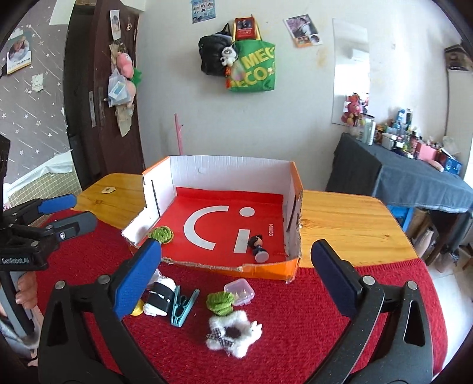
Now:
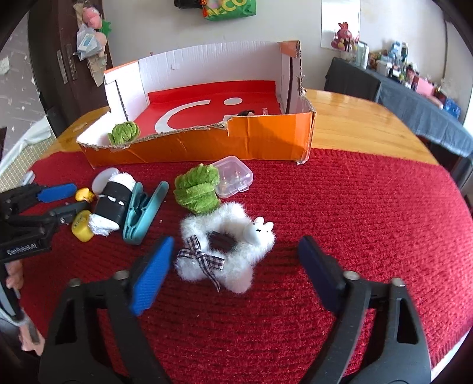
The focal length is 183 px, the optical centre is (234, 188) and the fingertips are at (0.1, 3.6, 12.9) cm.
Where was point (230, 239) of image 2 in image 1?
[237, 331]
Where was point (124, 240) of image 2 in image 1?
[171, 324]
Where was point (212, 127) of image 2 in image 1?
[232, 269]
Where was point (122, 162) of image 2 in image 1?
[163, 264]
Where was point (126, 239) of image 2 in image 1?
[173, 323]
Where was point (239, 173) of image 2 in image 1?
[246, 291]
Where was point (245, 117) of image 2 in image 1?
[254, 265]
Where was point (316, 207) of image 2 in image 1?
[291, 314]
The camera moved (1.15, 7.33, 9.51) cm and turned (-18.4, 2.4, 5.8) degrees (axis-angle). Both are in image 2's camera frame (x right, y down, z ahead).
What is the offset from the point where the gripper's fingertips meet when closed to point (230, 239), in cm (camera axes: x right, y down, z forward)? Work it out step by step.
In image 1: (237, 331)
Lens distortion: too large to triangulate
Estimated depth ~ 11.1 cm
Right of the camera = (x - centre x) * depth / focal length = (230 - 234) * 11.1 / 183 = -0.2 cm
Down from the camera = (y - centre y) * depth / focal length = (239 - 188) * 11.1 / 183 = 3.1 cm
Offset = (right, down, depth) - fingertips = (-0.2, 3.1, 11.1) - (0.1, 3.6, 12.9) = (-0.3, -0.5, -1.8) cm
Between the fingers? yes
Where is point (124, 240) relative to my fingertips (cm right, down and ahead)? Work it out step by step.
In image 1: (171, 324)
Lens distortion: large, but it has little effect on this depth
Corrected for the turn = (171, 324) rotated by (18.4, -2.4, -5.8) degrees = (183, 254)
Disparity in x = 183 - 124 = 59 px
Pixels from centre = 183 - 234 = -51 px
Depth = (focal length * move right - pixels from centre * move ahead) / disparity = (183 * 1.15 - (-51) * 9.51) / 59 = (210.45 - (-485.01)) / 59 = 695.46 / 59 = 11.8 cm
Right of the camera ~ -8.4 cm
Down from the camera ~ 4.0 cm
Offset = (right, down, depth) - fingertips = (-8.4, 4.0, 11.8) - (0.1, 3.6, 12.9) = (-8.5, 0.4, -1.1) cm
Between the fingers? no
